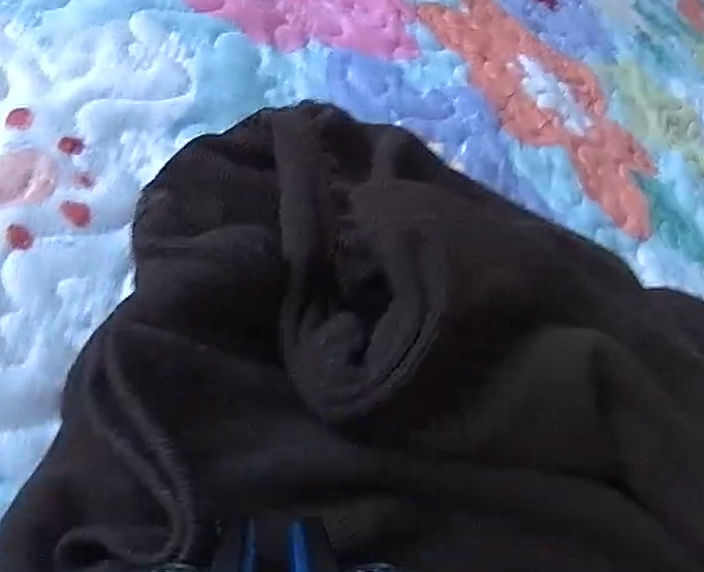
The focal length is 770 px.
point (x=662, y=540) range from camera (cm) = 22.8
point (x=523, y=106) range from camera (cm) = 40.8
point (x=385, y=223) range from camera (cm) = 20.7
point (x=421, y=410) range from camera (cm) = 19.5
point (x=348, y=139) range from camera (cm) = 25.3
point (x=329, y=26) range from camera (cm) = 36.3
